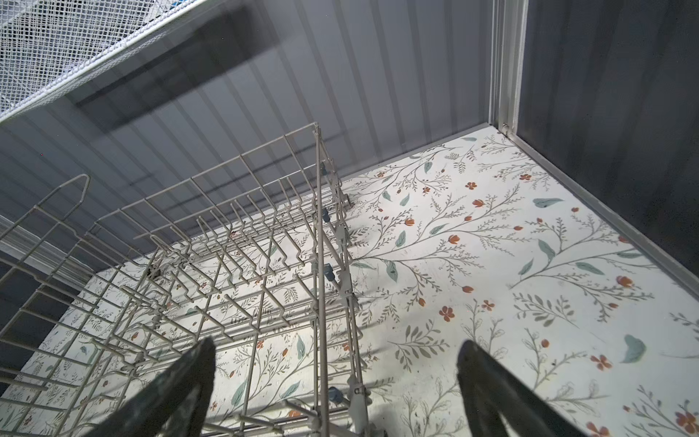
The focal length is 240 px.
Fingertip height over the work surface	0.215 m
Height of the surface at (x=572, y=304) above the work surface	0.000 m
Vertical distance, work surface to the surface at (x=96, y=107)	0.308 m
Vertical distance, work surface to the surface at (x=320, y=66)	0.209 m
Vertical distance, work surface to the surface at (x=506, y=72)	0.080 m
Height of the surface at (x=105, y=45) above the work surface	0.356 m
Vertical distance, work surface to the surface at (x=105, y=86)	0.329 m
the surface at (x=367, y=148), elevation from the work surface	0.029 m
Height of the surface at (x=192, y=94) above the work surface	0.259 m
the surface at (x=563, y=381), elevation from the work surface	0.000 m
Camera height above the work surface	0.310 m
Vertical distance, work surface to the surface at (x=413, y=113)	0.063 m
